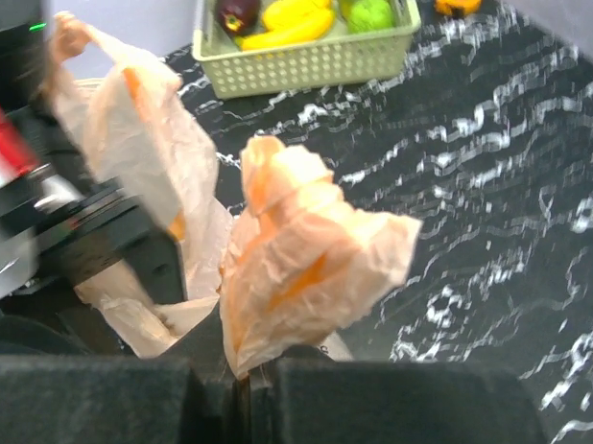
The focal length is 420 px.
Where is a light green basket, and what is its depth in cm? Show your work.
Location: (347, 58)
Endpoints: (193, 49), (408, 49)
Span in pixels = 408 - 193 = 215 px
True span ≈ 28.6 cm
Depth = focal length × true span / span in pixels = 420 × 28.6 / 215 = 55.9 cm
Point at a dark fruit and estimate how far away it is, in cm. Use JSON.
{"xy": [231, 23], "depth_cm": 62.9}
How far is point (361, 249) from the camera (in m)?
0.072
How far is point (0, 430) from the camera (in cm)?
3.1
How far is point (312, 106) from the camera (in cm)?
59.0
